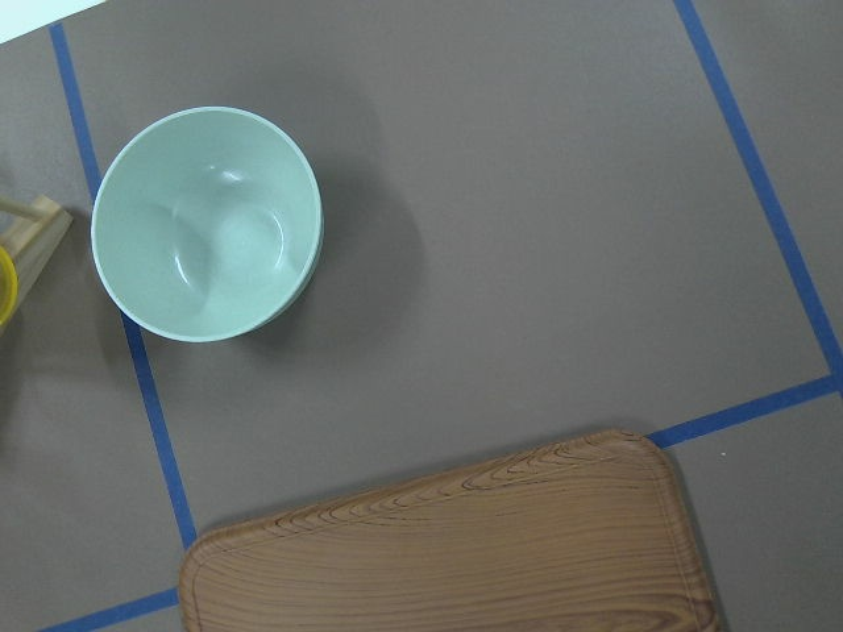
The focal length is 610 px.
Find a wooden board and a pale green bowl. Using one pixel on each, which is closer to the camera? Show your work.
Wooden board: at (557, 536), depth ≈ 37.1 cm
Pale green bowl: at (206, 227), depth ≈ 41.4 cm
Compare the depths: 37.1 < 41.4
Closer: wooden board
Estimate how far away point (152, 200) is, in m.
0.399
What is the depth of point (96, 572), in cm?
42.5
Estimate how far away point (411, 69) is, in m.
0.429
